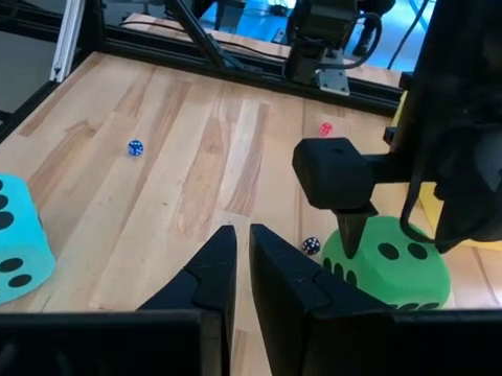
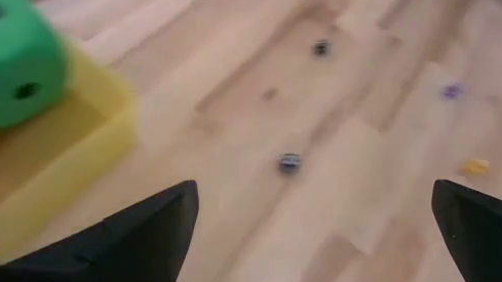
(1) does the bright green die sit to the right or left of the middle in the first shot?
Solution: right
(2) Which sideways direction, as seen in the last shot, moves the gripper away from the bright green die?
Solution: right
